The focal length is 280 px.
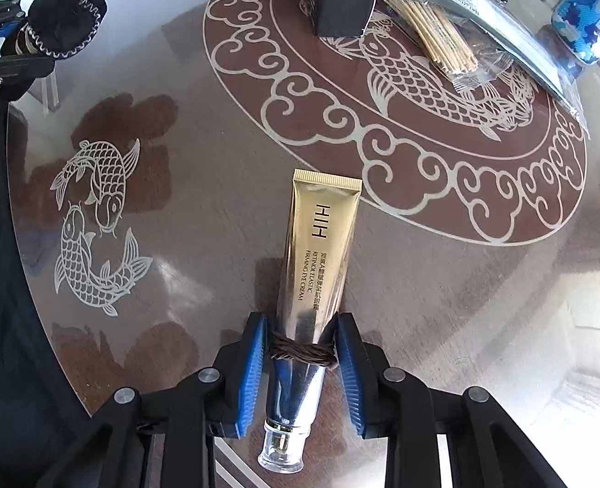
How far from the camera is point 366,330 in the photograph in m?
0.14

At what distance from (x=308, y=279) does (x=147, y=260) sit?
0.09 m

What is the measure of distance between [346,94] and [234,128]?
71 millimetres

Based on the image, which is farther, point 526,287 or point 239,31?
point 239,31

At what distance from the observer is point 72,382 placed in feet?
0.43

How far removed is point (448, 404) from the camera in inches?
2.63

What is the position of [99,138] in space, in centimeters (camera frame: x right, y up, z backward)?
(-14.2, 7.5, -15.3)

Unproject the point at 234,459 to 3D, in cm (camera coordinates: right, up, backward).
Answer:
(-3.7, -12.5, -12.6)

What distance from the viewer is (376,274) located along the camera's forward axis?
0.14 m

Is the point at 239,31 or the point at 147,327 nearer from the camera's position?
the point at 147,327

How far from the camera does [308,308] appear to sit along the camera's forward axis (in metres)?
0.11

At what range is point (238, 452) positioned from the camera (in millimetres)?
127

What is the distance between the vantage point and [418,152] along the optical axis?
0.492ft

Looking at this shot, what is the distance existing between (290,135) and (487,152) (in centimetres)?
13.0

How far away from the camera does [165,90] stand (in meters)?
0.16

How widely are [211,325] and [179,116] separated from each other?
12.7cm

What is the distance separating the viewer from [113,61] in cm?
16.5

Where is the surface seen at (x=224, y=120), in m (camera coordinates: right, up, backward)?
(-0.045, 0.073, -0.153)

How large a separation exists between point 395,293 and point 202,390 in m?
0.10
